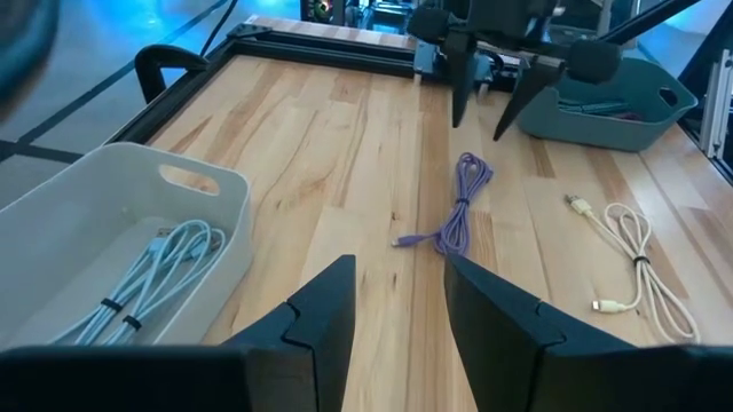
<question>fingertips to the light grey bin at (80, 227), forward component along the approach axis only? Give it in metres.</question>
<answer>about 0.178 m</answer>
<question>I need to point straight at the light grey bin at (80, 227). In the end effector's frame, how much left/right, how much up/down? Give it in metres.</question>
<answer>left by 0.245 m, then down by 0.060 m</answer>
